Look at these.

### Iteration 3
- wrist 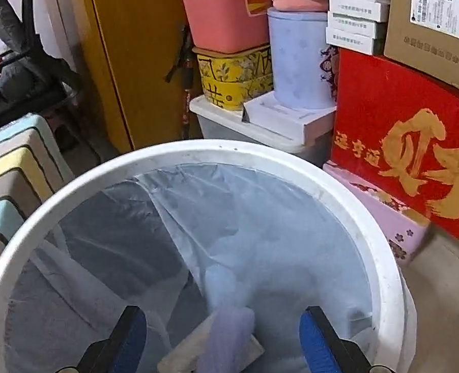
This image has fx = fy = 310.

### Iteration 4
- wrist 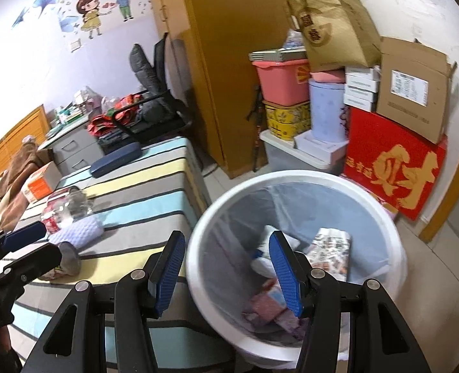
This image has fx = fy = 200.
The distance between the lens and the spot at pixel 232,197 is 262 millimeters.
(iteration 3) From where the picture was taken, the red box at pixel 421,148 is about 556 millimeters away.
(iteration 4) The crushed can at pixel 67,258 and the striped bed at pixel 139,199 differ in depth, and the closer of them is the crushed can.
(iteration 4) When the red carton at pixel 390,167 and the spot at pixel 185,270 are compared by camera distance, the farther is the red carton at pixel 390,167.
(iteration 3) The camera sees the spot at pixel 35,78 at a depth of 758 millimeters.
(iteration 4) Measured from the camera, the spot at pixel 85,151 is 922 millimeters away.
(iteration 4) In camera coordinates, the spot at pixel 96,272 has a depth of 205 millimeters.
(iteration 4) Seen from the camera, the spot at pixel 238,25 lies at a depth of 658 millimeters.
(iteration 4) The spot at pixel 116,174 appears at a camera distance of 397 millimeters.
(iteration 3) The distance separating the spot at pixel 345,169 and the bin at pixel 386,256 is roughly 660 millimeters.
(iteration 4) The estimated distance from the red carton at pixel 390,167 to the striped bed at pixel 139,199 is 755 millimeters.
